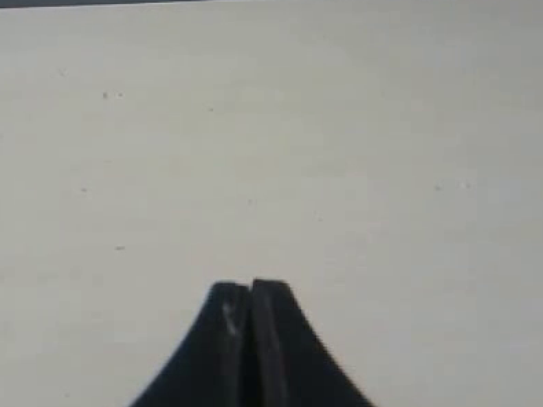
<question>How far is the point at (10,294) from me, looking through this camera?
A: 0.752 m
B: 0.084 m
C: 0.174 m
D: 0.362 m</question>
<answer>D</answer>
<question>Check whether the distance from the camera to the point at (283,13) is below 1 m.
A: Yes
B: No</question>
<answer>A</answer>
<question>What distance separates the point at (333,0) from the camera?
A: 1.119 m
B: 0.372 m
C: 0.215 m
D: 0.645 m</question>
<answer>D</answer>
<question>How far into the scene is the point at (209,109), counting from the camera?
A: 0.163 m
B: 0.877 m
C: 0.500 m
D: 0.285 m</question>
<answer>C</answer>
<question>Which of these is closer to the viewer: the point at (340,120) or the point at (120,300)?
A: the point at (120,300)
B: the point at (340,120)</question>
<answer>A</answer>
